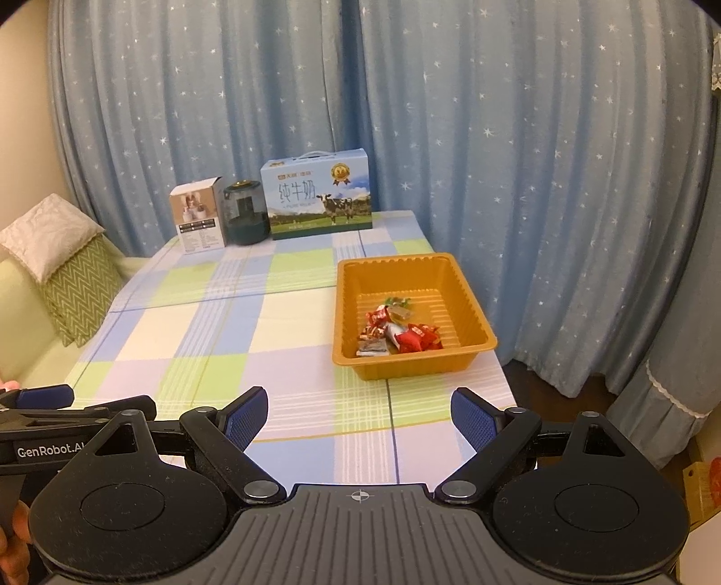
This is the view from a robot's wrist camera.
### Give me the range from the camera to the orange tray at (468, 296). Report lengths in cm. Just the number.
50.9

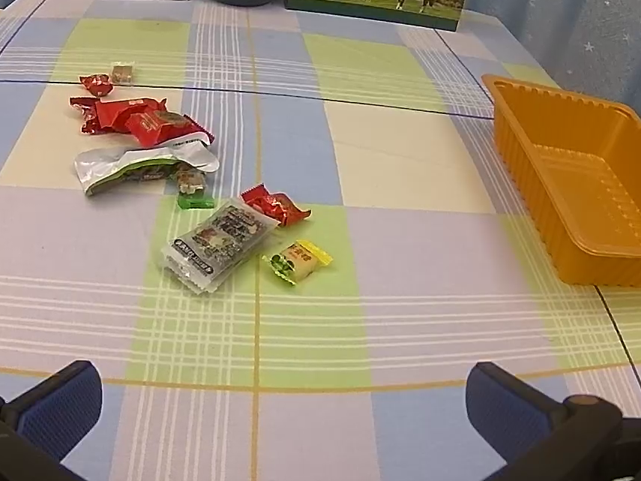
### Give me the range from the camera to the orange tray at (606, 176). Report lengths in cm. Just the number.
57.0

